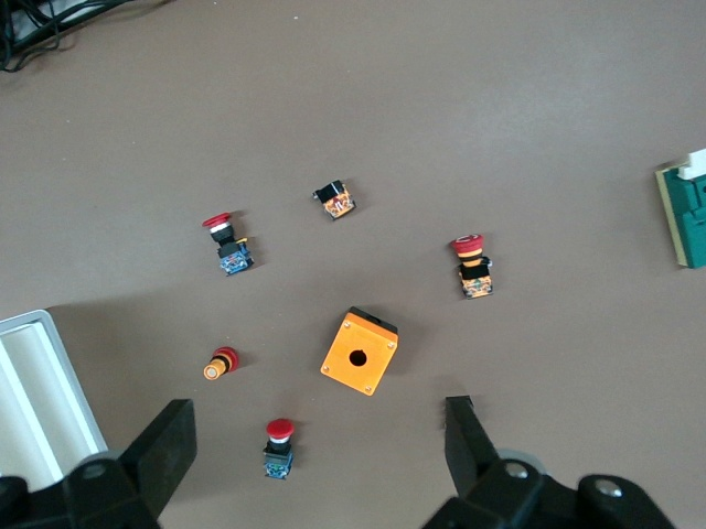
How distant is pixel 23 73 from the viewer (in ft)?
1.89

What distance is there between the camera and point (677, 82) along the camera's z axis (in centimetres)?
48.3

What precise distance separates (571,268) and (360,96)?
1.118 feet

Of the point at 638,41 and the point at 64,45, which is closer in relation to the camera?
the point at 638,41

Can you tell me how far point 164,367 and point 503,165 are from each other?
548 millimetres

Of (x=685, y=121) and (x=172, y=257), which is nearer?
(x=685, y=121)

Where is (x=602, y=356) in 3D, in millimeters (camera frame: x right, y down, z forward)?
(319, 113, 549)

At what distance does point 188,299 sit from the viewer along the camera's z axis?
23.85 inches

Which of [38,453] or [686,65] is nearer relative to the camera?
[686,65]

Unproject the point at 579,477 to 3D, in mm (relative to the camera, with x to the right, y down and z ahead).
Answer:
(307, 287, 583)

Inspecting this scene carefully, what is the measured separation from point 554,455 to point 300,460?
1.175 feet

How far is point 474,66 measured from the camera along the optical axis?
0.51 meters

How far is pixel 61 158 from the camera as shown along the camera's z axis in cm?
59.1

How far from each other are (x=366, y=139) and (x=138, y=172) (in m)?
0.32

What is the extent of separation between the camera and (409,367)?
0.58 meters

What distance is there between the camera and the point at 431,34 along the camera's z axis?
1.658 ft

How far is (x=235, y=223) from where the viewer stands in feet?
1.89

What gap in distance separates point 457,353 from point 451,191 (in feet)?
0.70

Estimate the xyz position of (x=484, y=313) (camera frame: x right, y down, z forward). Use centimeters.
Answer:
(16.8, 5.8, 55.8)

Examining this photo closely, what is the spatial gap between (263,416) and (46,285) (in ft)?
1.23

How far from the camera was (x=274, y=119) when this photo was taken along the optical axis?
0.55m
